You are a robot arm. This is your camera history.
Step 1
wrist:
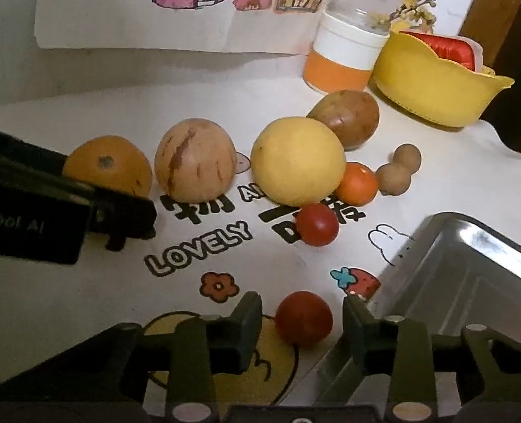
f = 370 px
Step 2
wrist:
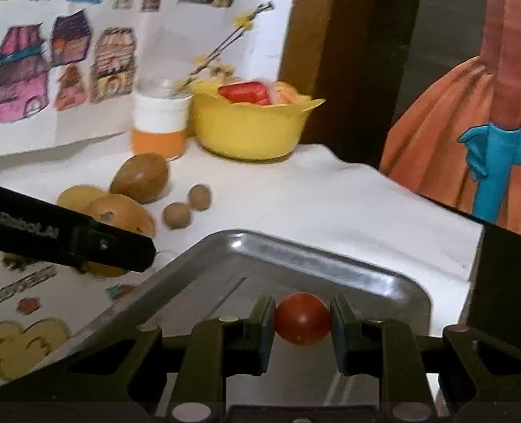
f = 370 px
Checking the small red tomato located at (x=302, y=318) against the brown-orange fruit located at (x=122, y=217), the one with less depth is the small red tomato.
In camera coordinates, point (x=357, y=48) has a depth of 74.0 centimetres.
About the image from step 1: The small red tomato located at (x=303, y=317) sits 15.8 centimetres from the camera.
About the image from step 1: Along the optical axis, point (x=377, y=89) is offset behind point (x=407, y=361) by 43.6 centimetres.
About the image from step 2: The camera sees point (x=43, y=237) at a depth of 10.9 centimetres.
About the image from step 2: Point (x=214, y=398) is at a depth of 6.2 centimetres.
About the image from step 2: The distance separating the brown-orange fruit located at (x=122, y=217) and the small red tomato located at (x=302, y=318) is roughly 10.9 centimetres.
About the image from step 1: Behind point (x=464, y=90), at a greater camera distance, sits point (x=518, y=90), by 24.7 centimetres.
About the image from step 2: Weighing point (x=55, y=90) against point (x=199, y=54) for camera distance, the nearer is point (x=55, y=90).
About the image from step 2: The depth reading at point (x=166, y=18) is 49.9 centimetres.
